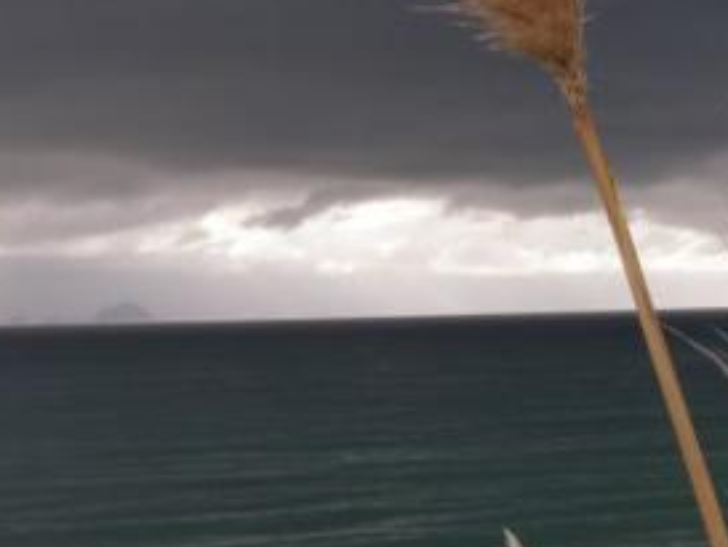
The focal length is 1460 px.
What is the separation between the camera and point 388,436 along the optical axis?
2990 inches

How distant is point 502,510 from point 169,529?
11086 millimetres

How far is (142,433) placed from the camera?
82.1 metres

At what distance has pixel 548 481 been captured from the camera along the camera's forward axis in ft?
184

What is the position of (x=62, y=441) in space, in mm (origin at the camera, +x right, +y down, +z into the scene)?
(-15746, 8777, 79862)

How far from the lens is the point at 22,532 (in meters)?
50.7

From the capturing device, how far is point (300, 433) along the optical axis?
78.9 m

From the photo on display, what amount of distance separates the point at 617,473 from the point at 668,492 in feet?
18.9

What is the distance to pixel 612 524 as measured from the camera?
150 ft

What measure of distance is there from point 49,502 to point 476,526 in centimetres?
1870

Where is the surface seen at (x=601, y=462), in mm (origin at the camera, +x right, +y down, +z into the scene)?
(9901, 7890, 60610)

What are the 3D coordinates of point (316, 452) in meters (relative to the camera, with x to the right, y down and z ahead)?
(-2.18, 8.39, 70.09)

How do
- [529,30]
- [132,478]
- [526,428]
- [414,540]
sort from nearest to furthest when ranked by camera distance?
[529,30], [414,540], [132,478], [526,428]

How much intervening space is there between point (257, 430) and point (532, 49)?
80223mm

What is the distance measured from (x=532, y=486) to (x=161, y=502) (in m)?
13.7

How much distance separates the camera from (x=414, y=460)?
65.6 meters

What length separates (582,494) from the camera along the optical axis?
171ft

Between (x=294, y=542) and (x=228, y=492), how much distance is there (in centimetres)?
1322

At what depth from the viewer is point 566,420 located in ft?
258

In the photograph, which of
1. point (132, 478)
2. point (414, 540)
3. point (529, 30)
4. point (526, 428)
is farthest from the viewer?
point (526, 428)

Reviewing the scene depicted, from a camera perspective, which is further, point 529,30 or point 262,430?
point 262,430

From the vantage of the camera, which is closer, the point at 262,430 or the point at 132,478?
the point at 132,478

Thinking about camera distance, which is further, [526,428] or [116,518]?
[526,428]
